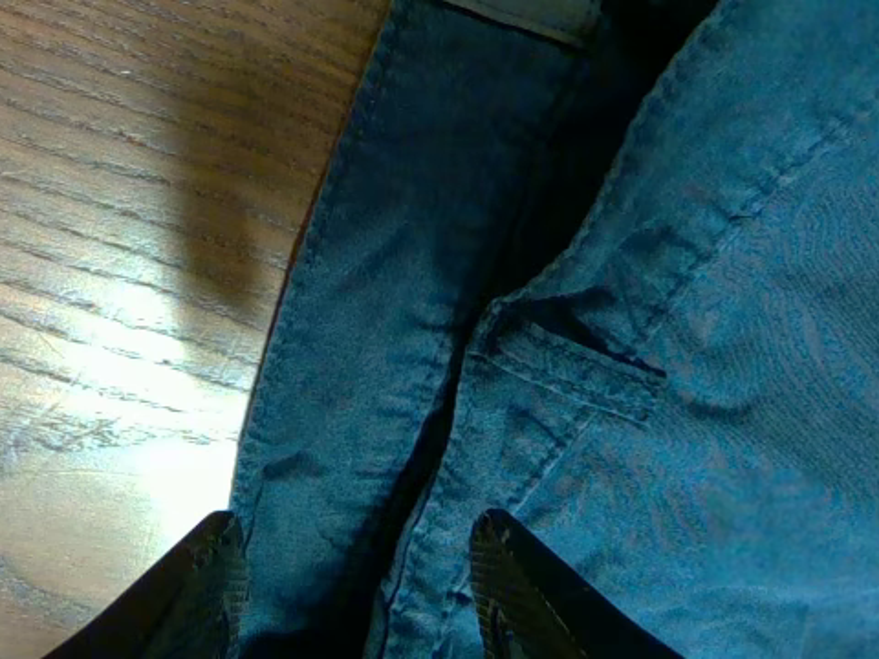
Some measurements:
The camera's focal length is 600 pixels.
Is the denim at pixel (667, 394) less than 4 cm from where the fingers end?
No
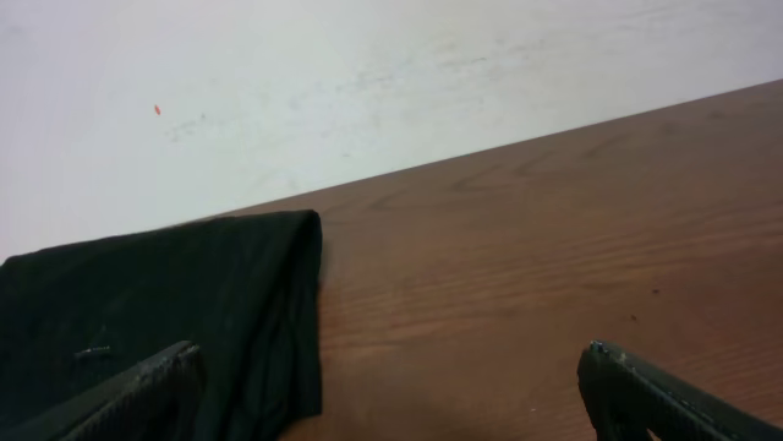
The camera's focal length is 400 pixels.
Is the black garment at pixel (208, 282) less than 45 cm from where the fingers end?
Yes
